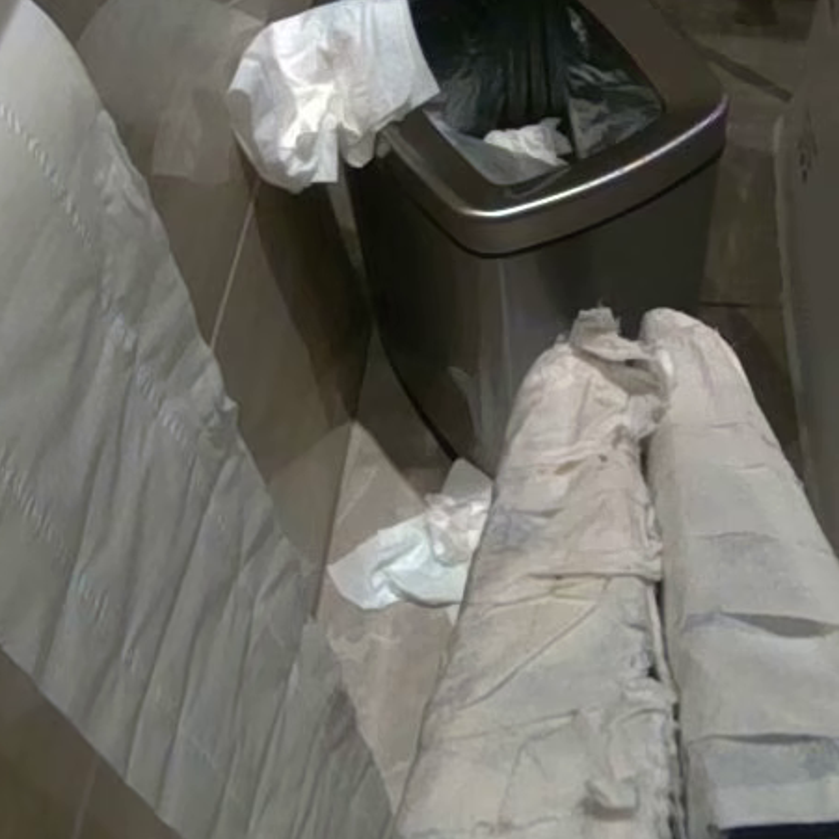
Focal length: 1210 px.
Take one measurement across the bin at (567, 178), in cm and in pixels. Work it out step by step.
Actual size ≈ 21.3 cm
Opposite edges: (356, 225), (723, 144)
Apparent size = √((723 − 356)² + (225 − 144)²) = 376 px
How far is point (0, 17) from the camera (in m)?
0.21
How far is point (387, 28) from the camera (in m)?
0.63
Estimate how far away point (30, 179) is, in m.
0.22
